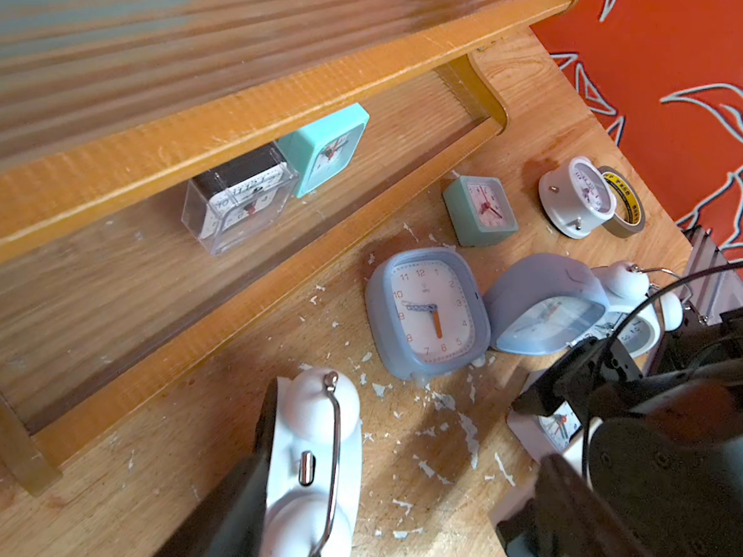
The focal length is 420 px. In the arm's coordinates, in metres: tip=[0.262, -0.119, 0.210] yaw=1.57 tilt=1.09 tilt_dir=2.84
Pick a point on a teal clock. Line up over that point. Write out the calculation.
Teal clock: pixel (474, 195)
Spot straight below the gripper: (231, 492)
Offset right in the image ≈ 0.182 m
Offset up in the image ≈ 0.239 m
Image right, in the arm's axes = (cos(yaw), sin(yaw)) = (cos(1.57), sin(1.57)) = (0.001, 1.000)
Image up, in the arm's axes = (-sin(yaw), cos(yaw)) = (-1.000, 0.001)
Move = offset right · image right + offset up · image up = 0.182 · (0.001, 1.000) + 0.239 · (-1.000, 0.001) = (-0.239, 0.182) m
Goal = tip + move = (0.262, -0.119) + (-0.239, 0.182) = (0.023, 0.063) m
Distance to move = √((-0.239)² + 0.182²) = 0.300 m
Lined up before moving (within 0.02 m)? 0.300 ≥ 0.02, so no
